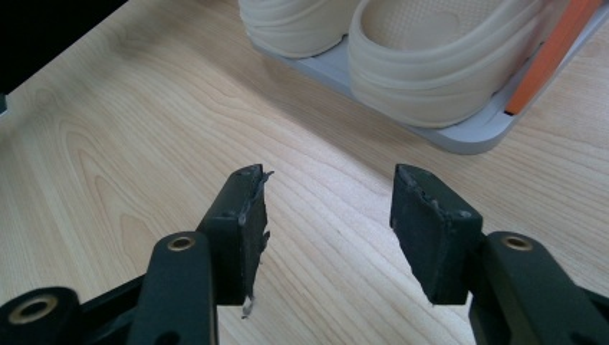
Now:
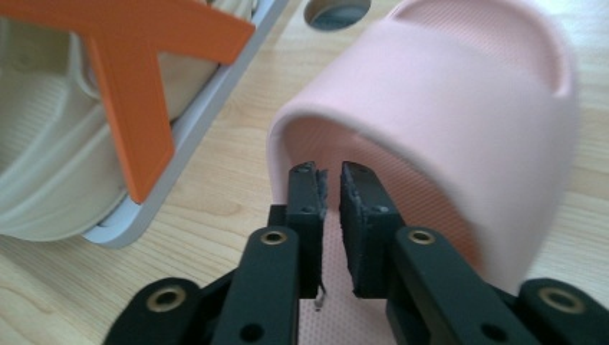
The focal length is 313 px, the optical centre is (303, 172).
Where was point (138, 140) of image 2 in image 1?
[563, 44]
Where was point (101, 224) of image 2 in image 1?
[458, 126]
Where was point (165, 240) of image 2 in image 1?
[528, 159]
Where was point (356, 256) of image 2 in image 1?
on the gripper
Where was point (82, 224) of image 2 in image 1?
[451, 119]
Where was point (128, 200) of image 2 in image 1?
[492, 109]
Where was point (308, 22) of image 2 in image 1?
out of view
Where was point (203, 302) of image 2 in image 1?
on the gripper
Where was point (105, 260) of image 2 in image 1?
[446, 163]
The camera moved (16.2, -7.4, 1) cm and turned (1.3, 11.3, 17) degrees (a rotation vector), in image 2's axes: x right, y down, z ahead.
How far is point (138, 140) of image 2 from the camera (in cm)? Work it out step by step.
Match in image 1: (563, 44)
Lens distortion: small
Without the rotation = (563, 44) rotated by (-1.3, -11.3, -17) degrees = (432, 13)
Shift in x = 432 - 138 = 294 px
Pixels from centre = 432 - 303 = 129 px
Depth = (focal length × move right - pixels from centre × move ahead) / shift = (313 × 16.2 - 129 × 1) / 294 = (5070.6 - 129) / 294 = 4941.6 / 294 = 16.8 cm
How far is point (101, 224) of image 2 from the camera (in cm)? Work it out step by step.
Match in image 1: (458, 126)
Lens distortion: small
Without the rotation = (458, 126) rotated by (-1.3, -11.3, -17) degrees = (370, 105)
Shift in x = 370 - 101 = 269 px
Pixels from centre = 370 - 303 = 67 px
Depth = (focal length × move right - pixels from centre × move ahead) / shift = (313 × 16.2 - 67 × 1) / 269 = (5070.6 - 67) / 269 = 5003.6 / 269 = 18.6 cm
